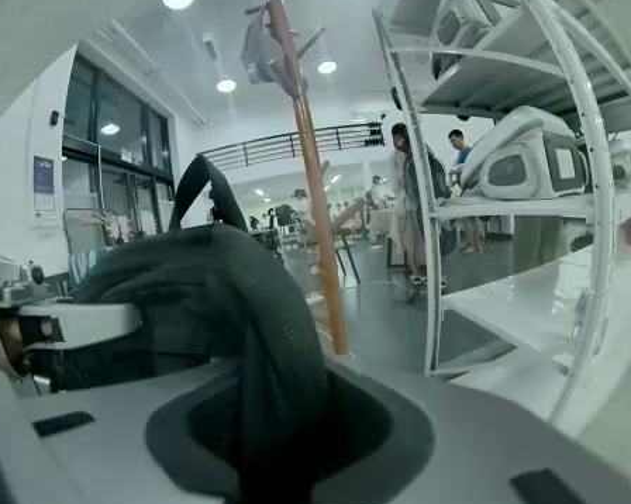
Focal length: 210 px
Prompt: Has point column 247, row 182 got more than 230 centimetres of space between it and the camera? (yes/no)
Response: yes

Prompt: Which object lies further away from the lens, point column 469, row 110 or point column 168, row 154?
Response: point column 168, row 154

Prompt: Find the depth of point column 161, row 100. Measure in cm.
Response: 361

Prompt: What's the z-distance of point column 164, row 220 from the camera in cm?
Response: 412

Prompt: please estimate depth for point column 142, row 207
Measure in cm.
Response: 344

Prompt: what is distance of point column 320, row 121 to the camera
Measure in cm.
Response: 556

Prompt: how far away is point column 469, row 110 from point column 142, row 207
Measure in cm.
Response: 496

